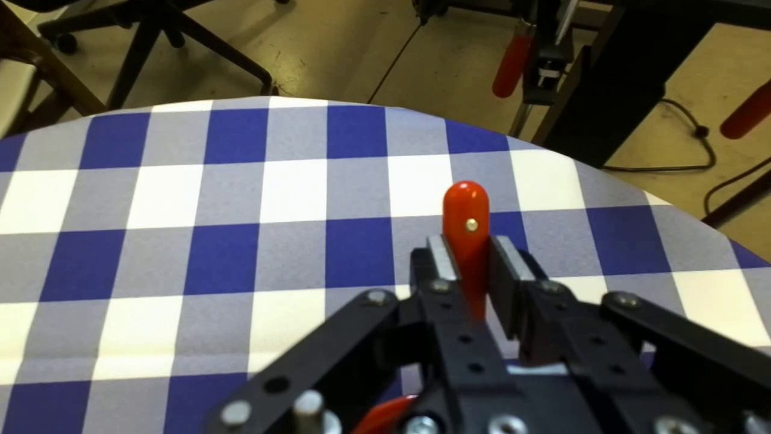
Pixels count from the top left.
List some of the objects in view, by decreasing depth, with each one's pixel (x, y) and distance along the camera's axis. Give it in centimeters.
1. wooden chair: [18, 43]; 70.8 cm
2. blue checkered tablecloth: [153, 261]; 26.2 cm

